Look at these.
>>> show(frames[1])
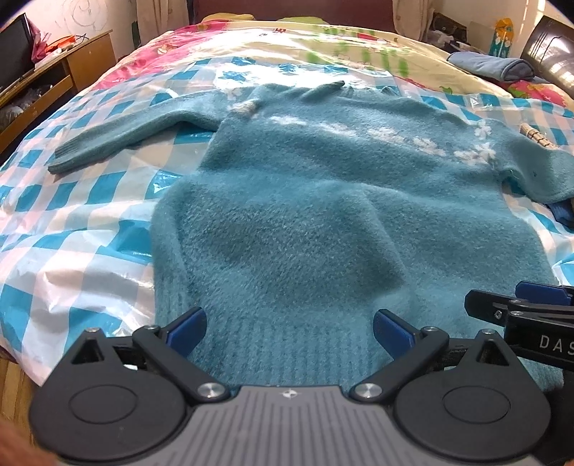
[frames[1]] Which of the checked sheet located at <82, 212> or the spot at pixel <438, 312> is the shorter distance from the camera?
the spot at pixel <438, 312>

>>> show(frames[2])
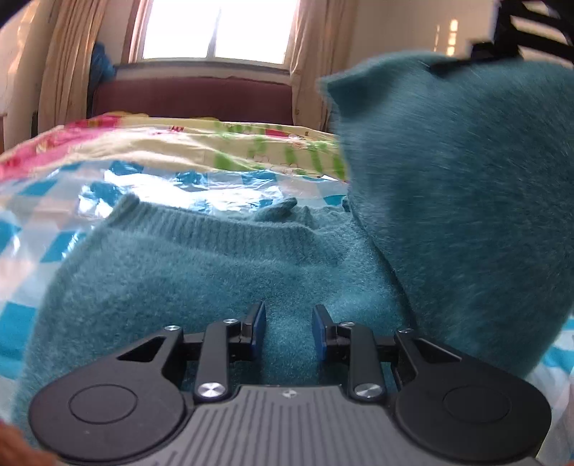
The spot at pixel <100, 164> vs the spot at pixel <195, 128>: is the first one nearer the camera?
yes

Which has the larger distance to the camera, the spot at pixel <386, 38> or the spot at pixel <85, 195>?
the spot at pixel <386, 38>

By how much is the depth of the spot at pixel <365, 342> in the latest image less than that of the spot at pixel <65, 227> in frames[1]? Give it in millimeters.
148 millimetres

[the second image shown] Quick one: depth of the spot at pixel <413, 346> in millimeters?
79 millimetres

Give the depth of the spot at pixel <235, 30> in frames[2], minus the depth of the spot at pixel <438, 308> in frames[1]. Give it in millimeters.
1396 millimetres

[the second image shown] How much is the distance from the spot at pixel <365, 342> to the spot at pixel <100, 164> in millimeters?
424 millimetres

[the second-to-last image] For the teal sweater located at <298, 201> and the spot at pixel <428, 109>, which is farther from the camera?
the spot at pixel <428, 109>

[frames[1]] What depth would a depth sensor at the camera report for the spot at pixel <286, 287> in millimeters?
198 millimetres

